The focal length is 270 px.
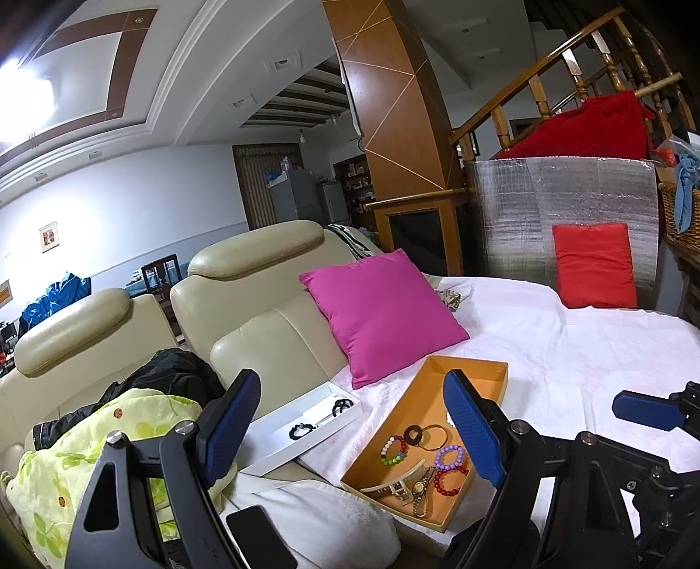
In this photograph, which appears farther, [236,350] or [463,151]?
[463,151]

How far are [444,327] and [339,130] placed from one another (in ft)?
18.589

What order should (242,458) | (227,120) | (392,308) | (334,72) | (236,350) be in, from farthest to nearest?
(227,120) > (334,72) > (392,308) > (236,350) > (242,458)

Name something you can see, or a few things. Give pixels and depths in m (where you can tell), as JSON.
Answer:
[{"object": "purple bead bracelet", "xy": [451, 458]}, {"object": "white tray", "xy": [306, 420], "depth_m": 0.601}, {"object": "white blanket", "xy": [569, 350], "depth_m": 0.541}, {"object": "orange tray", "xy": [486, 374], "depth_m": 0.533}, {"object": "gold bangle", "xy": [433, 436]}, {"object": "hair clip", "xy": [390, 482], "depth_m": 0.382}]

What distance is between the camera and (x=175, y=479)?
5.2 cm

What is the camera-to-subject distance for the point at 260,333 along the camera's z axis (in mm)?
696

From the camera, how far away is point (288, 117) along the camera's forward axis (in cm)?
375.0

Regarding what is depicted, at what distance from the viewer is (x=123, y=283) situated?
2.729 metres

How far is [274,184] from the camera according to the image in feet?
14.425

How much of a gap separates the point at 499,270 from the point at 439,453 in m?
1.087

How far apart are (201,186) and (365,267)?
4025 mm

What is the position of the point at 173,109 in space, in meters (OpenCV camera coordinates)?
(-2.159, -2.347, 2.127)

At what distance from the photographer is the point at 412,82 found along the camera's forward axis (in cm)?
89.1

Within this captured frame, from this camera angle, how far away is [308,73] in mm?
2467

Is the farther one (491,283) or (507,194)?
(507,194)

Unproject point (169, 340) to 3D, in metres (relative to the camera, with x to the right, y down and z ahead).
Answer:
(-0.572, 0.125, 0.707)

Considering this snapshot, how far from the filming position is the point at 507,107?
290.4 cm

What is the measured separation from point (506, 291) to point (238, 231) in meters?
4.257
